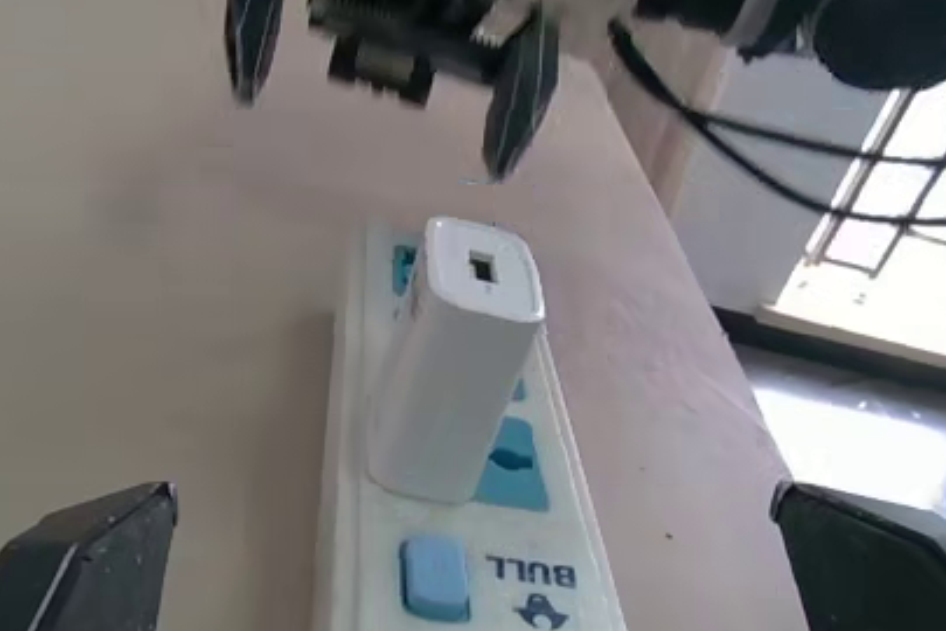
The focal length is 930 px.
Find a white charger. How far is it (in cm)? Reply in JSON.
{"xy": [468, 328], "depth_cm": 16.3}
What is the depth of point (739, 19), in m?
0.312
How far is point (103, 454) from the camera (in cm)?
23.1
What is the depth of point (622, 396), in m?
0.313
